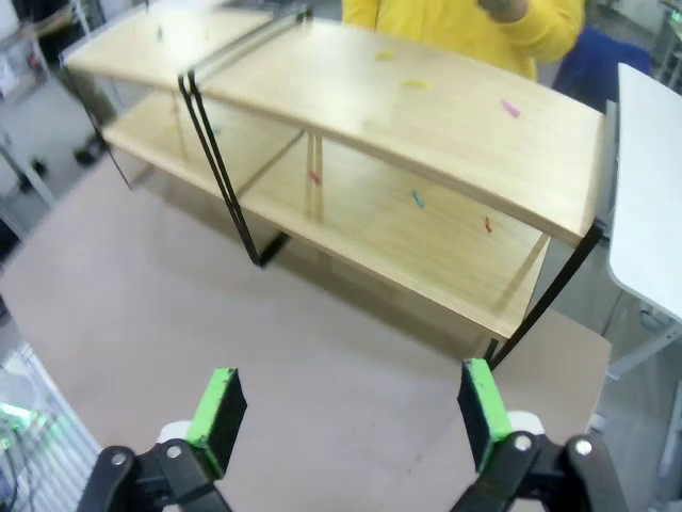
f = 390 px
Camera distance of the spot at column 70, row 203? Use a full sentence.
The z-distance from the camera to the spot at column 70, row 203 is 78.1 centimeters.
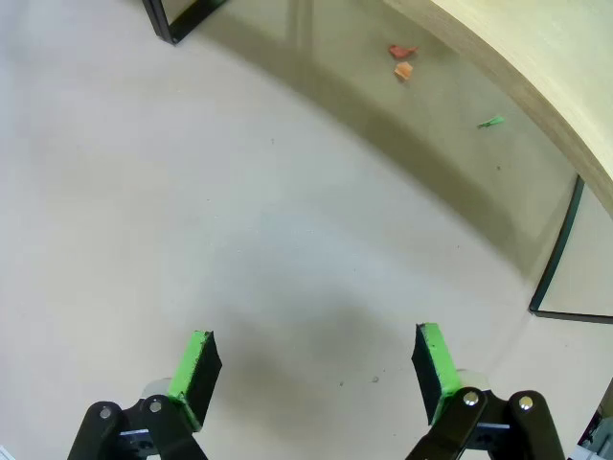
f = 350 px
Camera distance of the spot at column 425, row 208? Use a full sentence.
The z-distance from the camera to the spot at column 425, row 208 is 25.7 centimeters.
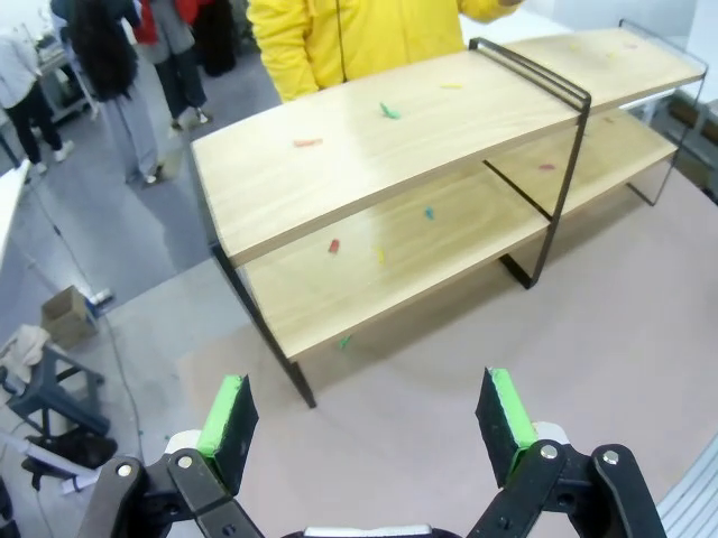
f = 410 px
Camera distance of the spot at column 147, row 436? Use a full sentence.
The z-distance from the camera to the spot at column 147, row 436 is 146.4 centimeters.
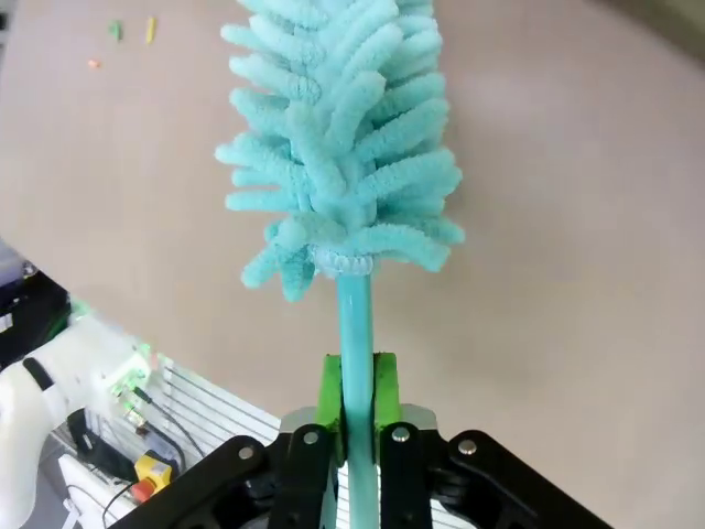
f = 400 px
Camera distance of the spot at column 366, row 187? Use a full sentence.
The z-distance from the camera to the spot at column 366, row 187 is 9.4 centimeters.
